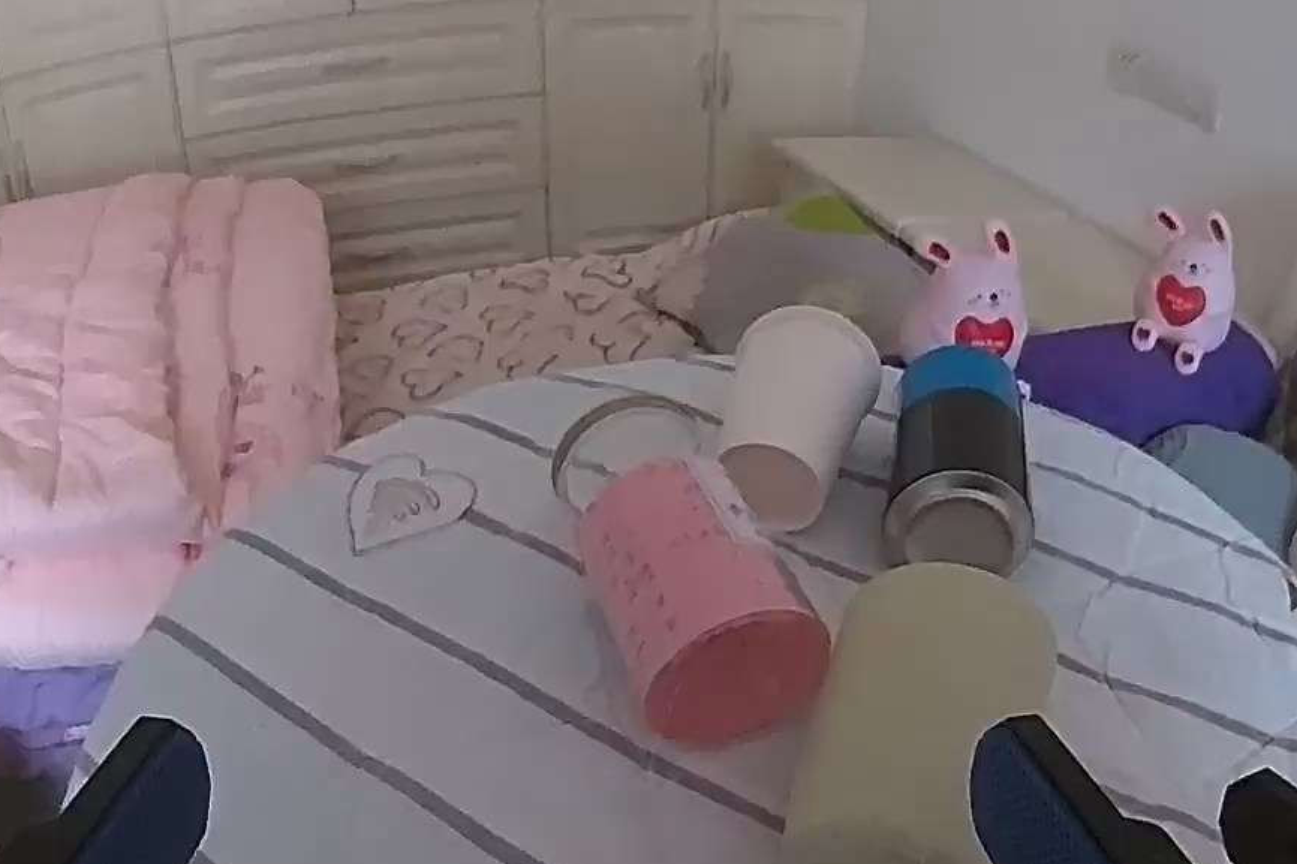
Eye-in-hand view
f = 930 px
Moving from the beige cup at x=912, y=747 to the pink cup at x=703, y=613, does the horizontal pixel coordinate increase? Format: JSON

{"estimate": "no"}

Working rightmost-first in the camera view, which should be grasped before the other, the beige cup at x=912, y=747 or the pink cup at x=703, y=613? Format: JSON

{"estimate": "the beige cup"}

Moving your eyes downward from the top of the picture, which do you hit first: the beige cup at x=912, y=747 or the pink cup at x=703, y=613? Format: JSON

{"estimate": "the pink cup"}

